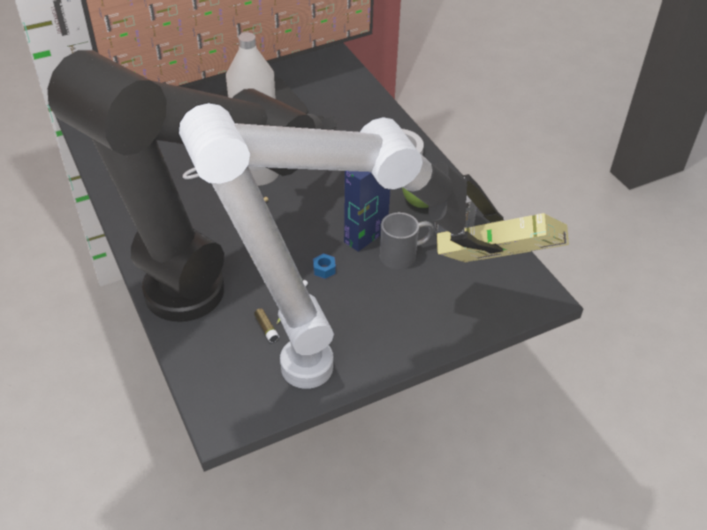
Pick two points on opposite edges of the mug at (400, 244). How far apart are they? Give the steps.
Actual size ~ 10.0 cm
Opposite edges: (392, 267), (411, 216)
Apparent size = sqrt((411 - 392)**2 + (267 - 216)**2) = 54 px
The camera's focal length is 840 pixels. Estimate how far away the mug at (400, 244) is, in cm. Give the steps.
Distance = focal length * actual size / apparent size = 840 * 10.0 / 54 = 155.6 cm
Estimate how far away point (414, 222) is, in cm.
151.7
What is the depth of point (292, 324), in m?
1.252
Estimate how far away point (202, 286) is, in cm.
141.6
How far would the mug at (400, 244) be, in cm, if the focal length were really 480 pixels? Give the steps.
Distance = focal length * actual size / apparent size = 480 * 10.0 / 54 = 88.9 cm
